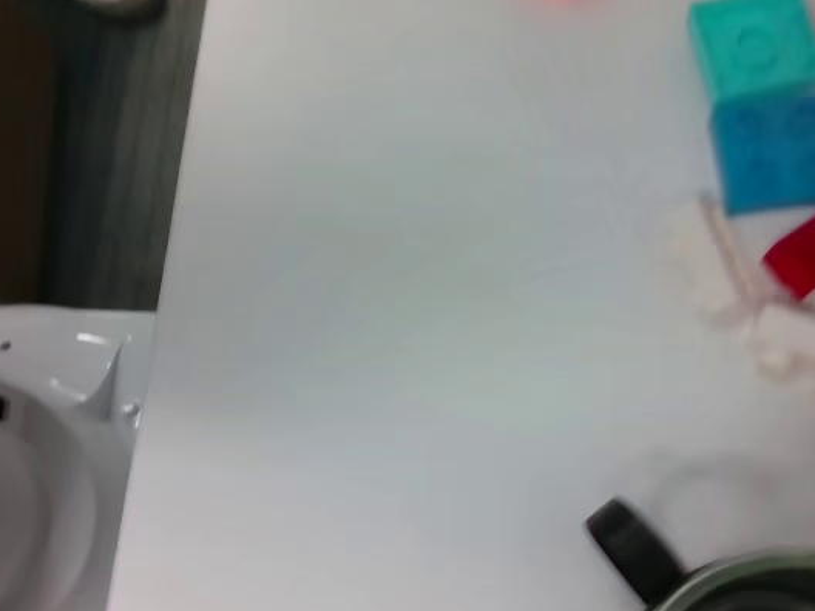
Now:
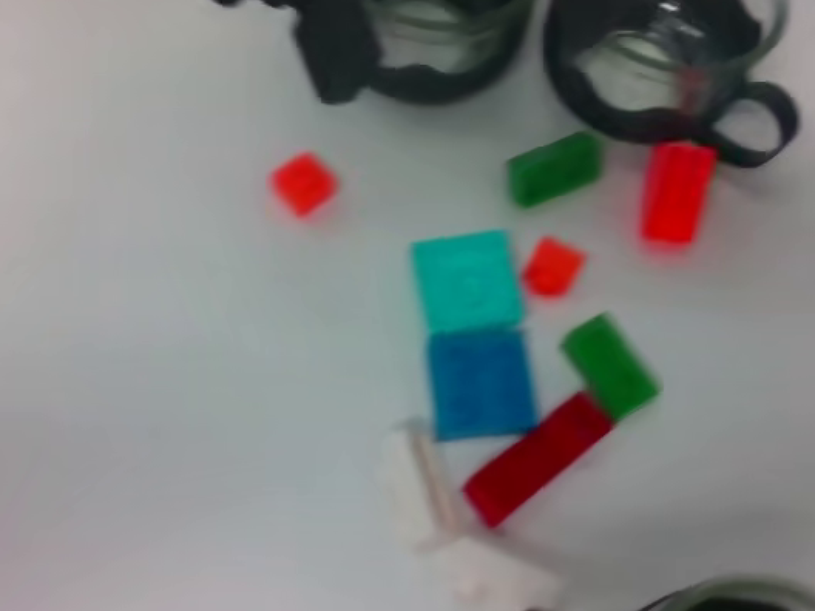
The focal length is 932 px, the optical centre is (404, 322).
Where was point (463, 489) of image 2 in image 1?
[764, 261]
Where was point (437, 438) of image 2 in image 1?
[728, 212]
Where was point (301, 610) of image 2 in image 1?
[593, 387]
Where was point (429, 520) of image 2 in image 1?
[727, 295]
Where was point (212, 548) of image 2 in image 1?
[498, 330]
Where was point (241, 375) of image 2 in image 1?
[512, 162]
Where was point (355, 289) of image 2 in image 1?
[627, 65]
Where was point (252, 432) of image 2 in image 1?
[528, 218]
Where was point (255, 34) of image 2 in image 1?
out of view
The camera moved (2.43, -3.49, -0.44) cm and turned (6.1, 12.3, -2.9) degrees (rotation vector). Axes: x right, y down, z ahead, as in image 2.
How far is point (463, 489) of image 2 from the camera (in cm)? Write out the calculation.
In image 1: (764, 261)
Lens distortion: small
Without the rotation = (764, 261) rotated by (-6.1, -12.3, 2.9) degrees = (548, 374)
Shift in y = 374 - 489 = -115 px
Pixels from centre = 374 - 322 = 52 px
Depth = (focal length * move down - pixels from centre * move ahead) / shift = (932 * (-3.49) - 52 * (-0.44)) / (-115) = (-3252.68 - (-22.88)) / (-115) = -3229.8 / (-115) = 28.1 cm
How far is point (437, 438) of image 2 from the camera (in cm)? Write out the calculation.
In image 1: (728, 212)
Lens distortion: small
Without the rotation = (728, 212) rotated by (-6.1, -12.3, 2.9) degrees = (517, 326)
Shift in y = 326 - 438 = -112 px
Pixels from centre = 326 - 322 = 4 px
Depth = (focal length * move down - pixels from centre * move ahead) / shift = (932 * (-3.49) - 4 * (-0.44)) / (-112) = (-3252.68 - (-1.76)) / (-112) = -3250.92 / (-112) = 29.0 cm
